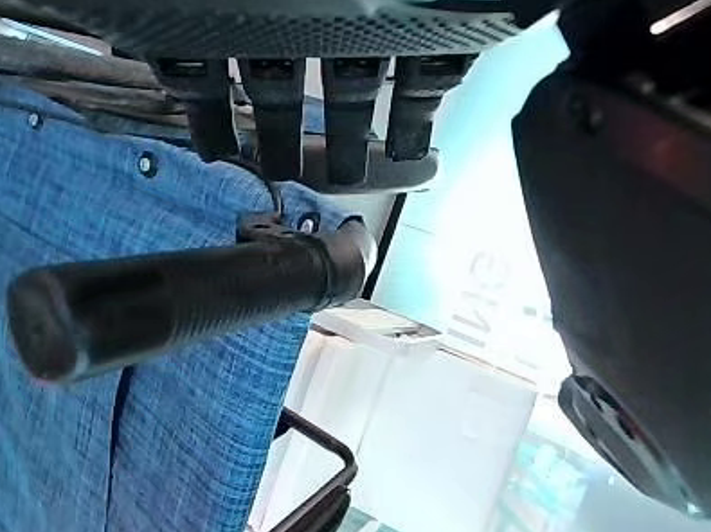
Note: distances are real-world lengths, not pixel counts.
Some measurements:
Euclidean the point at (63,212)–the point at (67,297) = 0.292 m
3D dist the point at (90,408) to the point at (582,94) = 0.367 m
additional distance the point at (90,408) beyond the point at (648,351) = 0.280 m
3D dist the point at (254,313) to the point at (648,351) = 0.114 m
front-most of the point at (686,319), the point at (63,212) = The point at (686,319)
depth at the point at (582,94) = 0.065 m
